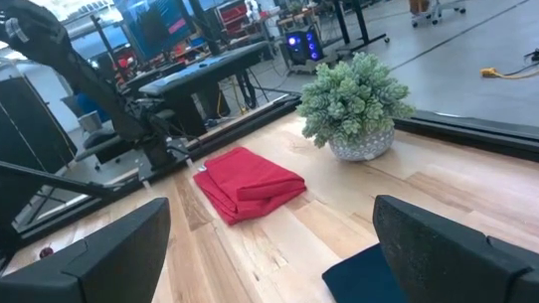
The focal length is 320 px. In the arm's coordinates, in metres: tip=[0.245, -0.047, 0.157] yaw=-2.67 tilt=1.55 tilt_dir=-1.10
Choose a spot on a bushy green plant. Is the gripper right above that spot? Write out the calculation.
Bushy green plant: pixel (351, 103)
Going straight down, the gripper lands: below the picture
Error right in the picture ≈ 0.108 m
Error up in the picture ≈ 0.301 m
Picture right, in the arm's axes = (cos(yaw), sin(yaw)) = (cos(-2.67), sin(-2.67)) = (-0.891, -0.454)
Picture up, in the arm's axes = (-sin(yaw), cos(yaw)) = (0.454, -0.891)
Move = error right · picture right + error up · picture up = 0.108 · (-0.891, -0.454) + 0.301 · (0.454, -0.891) = (0.040, -0.317) m
Goal = tip + move = (0.245, -0.047) + (0.040, -0.317) = (0.285, -0.364) m
Length of the move = √(0.040² + (-0.317)²) = 0.320 m
Lined up (within 0.02 m)? 0.320 ≥ 0.02, so no
